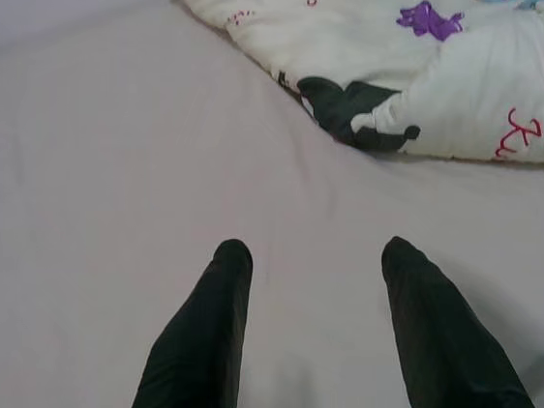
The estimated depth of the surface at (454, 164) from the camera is 0.459 m.
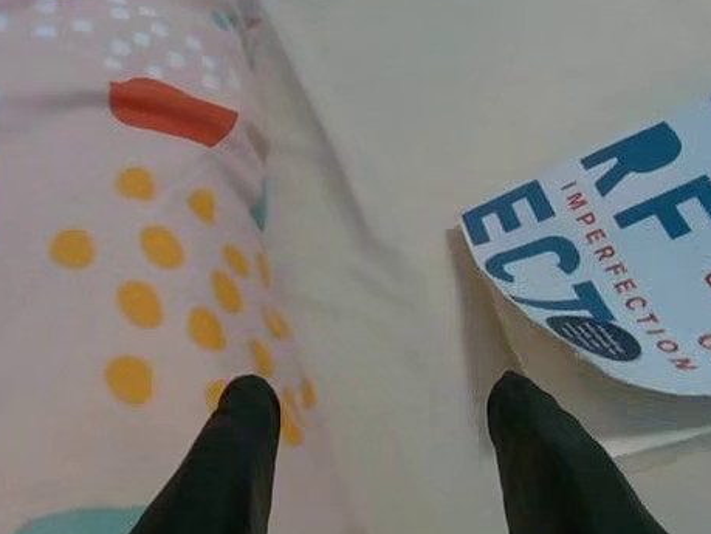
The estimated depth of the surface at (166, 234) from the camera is 0.201 m.
